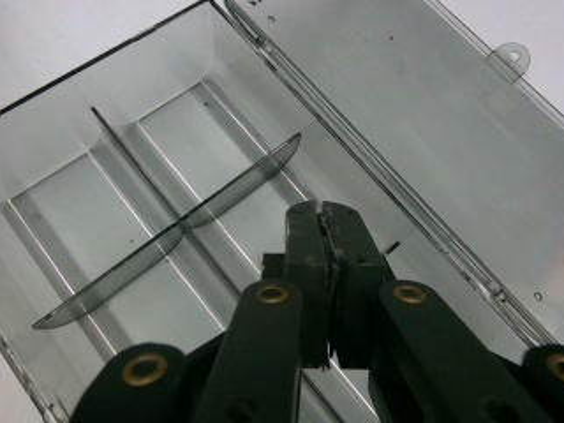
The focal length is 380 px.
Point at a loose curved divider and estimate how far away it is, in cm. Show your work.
Position in the image: (178, 228)
Edges: (47, 329), (297, 148)
Size in pixels = √((297 - 47)² + (329 - 148)²) = 309 px
Physical size ≈ 11.9 cm
Depth = focal length · physical size / size in pixels = 380 · 11.9 / 309 = 14.6 cm
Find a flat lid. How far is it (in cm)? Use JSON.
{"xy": [459, 150], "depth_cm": 19.2}
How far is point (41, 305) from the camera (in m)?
0.15
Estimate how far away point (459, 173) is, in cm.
18.8
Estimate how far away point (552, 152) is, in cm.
19.6
